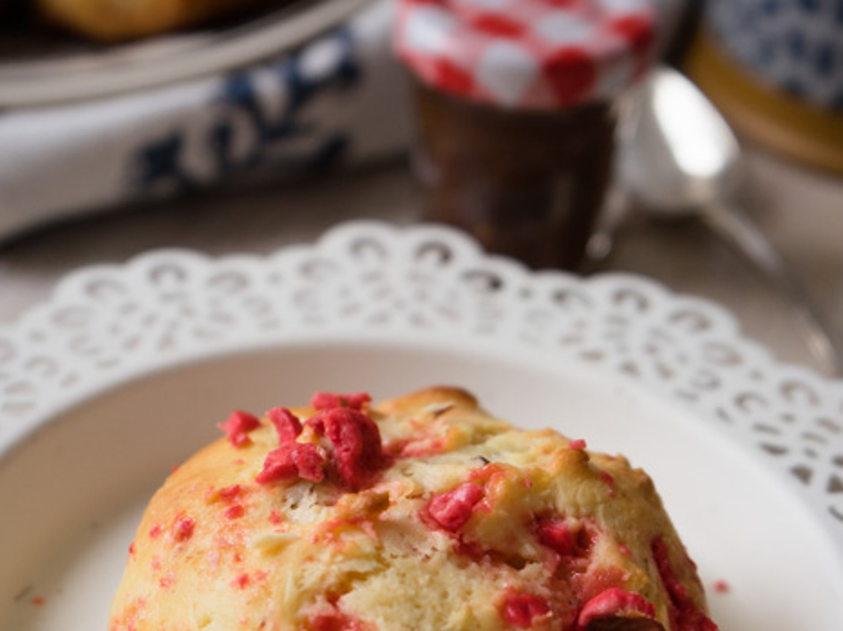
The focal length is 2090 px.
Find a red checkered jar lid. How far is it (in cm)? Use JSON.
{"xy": [525, 28], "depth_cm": 32.1}
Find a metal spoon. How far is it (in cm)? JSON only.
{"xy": [700, 187], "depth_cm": 35.6}
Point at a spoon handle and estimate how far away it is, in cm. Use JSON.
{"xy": [816, 322], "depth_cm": 33.1}
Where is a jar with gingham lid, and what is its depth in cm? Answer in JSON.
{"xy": [518, 93], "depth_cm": 31.5}
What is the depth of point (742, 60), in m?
0.38
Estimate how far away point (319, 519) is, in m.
0.25
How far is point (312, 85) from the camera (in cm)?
35.1
